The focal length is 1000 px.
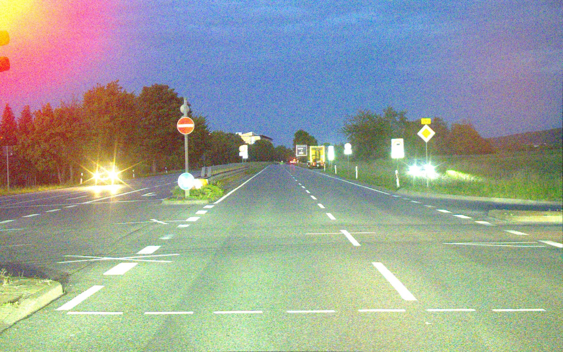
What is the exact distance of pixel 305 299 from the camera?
11.1 metres

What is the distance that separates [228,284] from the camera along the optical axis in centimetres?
1244

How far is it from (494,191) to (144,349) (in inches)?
1232

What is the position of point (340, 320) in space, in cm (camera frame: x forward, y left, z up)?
(950, -58, -139)

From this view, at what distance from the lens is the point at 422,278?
1291 centimetres

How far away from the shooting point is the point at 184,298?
36.5ft

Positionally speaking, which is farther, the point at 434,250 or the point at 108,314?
the point at 434,250

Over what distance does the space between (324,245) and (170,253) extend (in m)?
3.07

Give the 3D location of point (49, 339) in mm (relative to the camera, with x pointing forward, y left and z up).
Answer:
(8567, 1966, -1415)

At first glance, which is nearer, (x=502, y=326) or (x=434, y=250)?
(x=502, y=326)

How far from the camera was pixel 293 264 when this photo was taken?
14.7 metres

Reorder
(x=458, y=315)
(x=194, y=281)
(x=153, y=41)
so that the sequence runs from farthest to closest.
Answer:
1. (x=153, y=41)
2. (x=194, y=281)
3. (x=458, y=315)

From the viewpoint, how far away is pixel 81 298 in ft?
36.3

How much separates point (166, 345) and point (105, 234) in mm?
13172

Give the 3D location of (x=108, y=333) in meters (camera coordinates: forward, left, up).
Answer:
(8.80, 1.50, -1.40)

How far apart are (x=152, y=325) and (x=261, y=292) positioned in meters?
2.58

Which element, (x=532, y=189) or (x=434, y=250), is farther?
(x=532, y=189)

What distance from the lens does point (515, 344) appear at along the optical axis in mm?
8328

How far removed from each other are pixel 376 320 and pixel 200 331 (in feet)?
5.80

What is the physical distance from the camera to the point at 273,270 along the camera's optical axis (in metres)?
13.9

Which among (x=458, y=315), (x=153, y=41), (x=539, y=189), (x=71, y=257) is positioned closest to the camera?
(x=458, y=315)

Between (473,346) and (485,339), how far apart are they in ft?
1.06

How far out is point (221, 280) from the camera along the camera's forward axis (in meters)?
12.7
